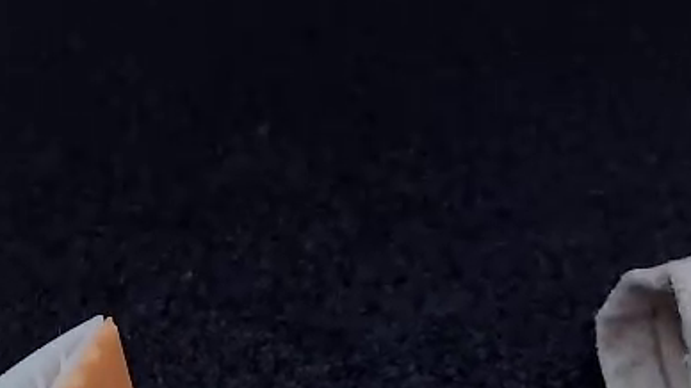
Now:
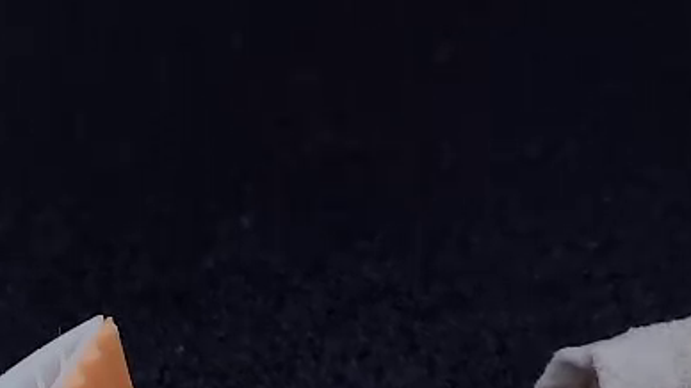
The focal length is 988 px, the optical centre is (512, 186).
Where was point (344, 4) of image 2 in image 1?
out of view
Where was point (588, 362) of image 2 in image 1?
[665, 283]
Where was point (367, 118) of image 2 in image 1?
[396, 19]
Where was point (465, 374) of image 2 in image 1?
[516, 302]
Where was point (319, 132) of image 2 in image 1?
[343, 34]
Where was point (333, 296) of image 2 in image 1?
[363, 214]
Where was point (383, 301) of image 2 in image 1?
[420, 219]
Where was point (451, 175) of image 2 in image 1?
[491, 80]
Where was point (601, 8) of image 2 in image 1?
out of view
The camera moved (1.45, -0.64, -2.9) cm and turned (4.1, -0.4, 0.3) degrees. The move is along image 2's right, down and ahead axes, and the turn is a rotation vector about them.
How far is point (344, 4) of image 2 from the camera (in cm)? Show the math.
In image 1: out of view, so can't triangulate
Estimated depth: about 35.4 cm
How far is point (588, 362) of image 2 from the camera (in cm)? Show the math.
In image 1: (665, 283)
Lens distortion: small
Without the rotation = (665, 283) rotated by (-4.1, 0.4, -0.3) degrees = (674, 354)
Parallax in x = 674 - 588 = 86 px
Pixels from centre = 674 - 512 = 162 px
Depth = (focal length * move right - pixels from centre * move ahead) / parallax = (988 * 1.45 - 162 * (-2.9)) / 86 = (1432.6 - (-469.8)) / 86 = 1902.4 / 86 = 22.1 cm
